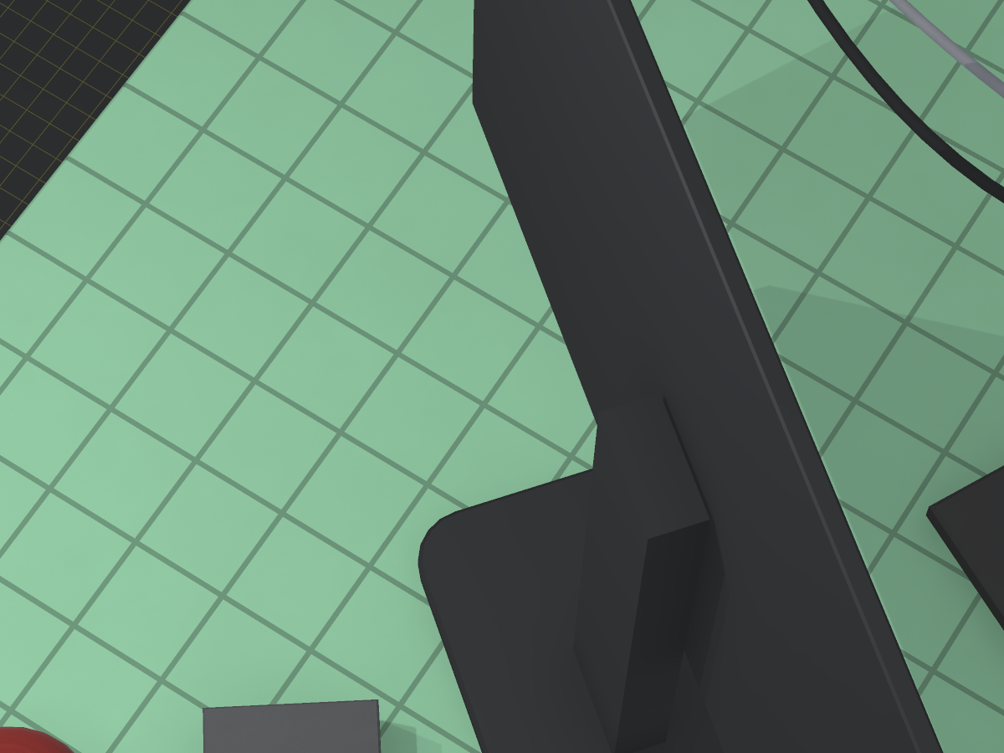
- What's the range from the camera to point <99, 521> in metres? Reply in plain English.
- About 1.54m.
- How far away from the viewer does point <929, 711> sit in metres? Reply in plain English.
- Roughly 1.50m.
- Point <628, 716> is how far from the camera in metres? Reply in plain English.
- It's 1.43m away.
